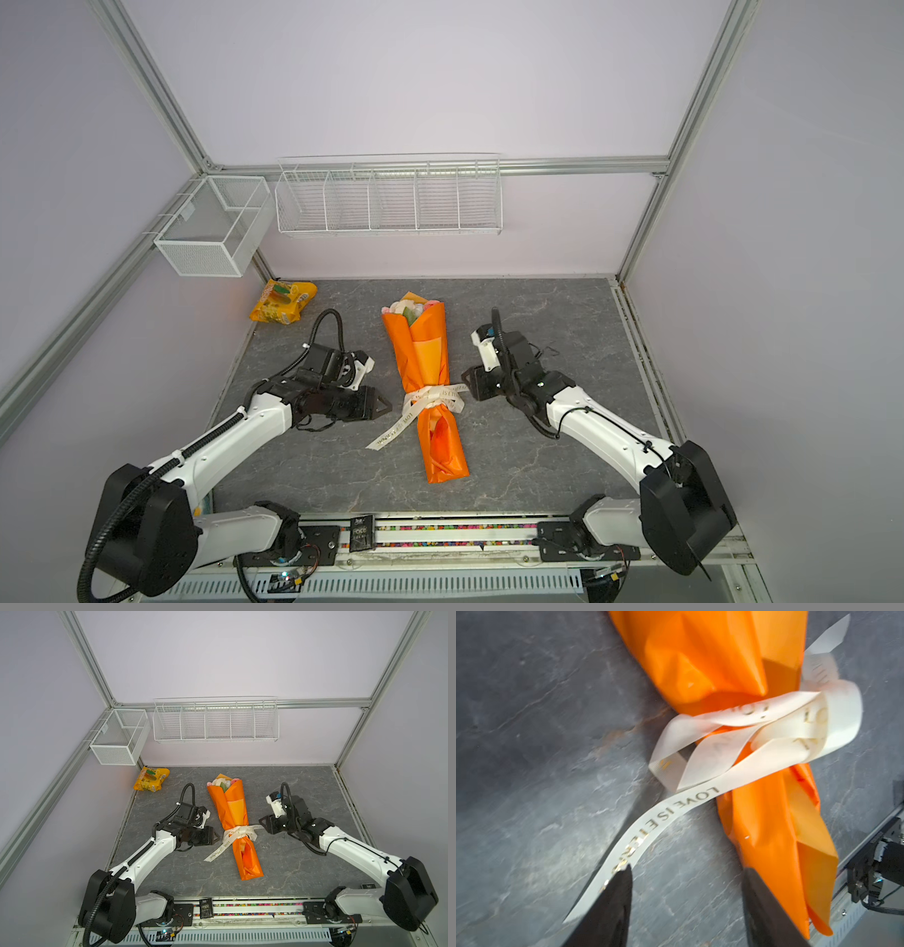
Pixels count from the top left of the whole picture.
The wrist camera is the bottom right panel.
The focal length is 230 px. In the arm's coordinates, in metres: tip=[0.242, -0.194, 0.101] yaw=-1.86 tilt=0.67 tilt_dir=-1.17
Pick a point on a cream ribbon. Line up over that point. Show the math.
Cream ribbon: at (776, 727)
Where the gripper would land: (613, 819)
Offset right in the image ≈ 0.075 m
Offset up in the image ≈ 0.062 m
Image right, in the arm's axes = (cos(yaw), sin(yaw)) = (cos(-1.86), sin(-1.86)) = (-0.285, -0.958)
Image up, in the arm's axes = (-sin(yaw), cos(yaw)) = (0.958, -0.285)
Move = offset right × image right + offset up × image up = 0.075 × (-0.285, -0.958) + 0.062 × (0.958, -0.285) = (0.038, -0.090) m
Target = tip + move = (0.242, -0.194) + (0.038, -0.090) = (0.280, -0.284) m
Length of the move = √(0.038² + (-0.090)²) = 0.098 m
Lined up before the move (within 0.02 m)? 0.098 ≥ 0.02, so no
